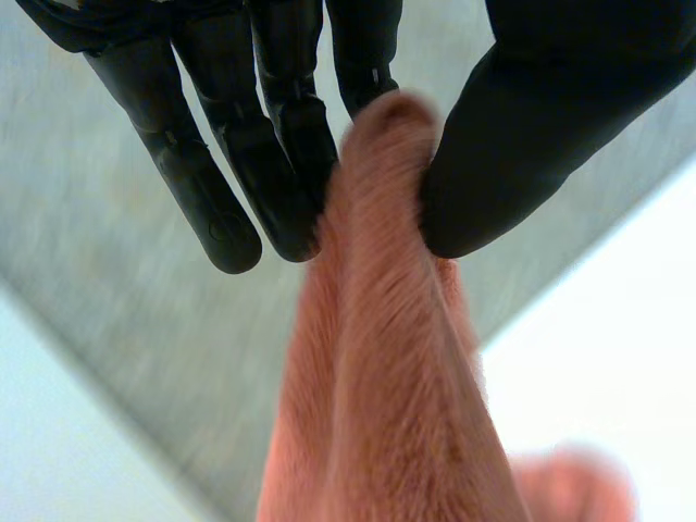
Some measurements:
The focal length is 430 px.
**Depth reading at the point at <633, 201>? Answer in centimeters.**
57.3

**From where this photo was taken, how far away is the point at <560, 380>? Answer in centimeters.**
38.7

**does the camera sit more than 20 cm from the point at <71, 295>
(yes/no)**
Yes

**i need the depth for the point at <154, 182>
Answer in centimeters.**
50.3

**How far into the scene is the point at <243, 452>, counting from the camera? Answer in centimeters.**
51.2

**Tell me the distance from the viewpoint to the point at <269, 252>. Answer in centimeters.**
51.8

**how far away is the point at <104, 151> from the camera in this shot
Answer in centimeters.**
49.7

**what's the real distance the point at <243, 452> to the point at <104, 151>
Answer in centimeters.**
39.3

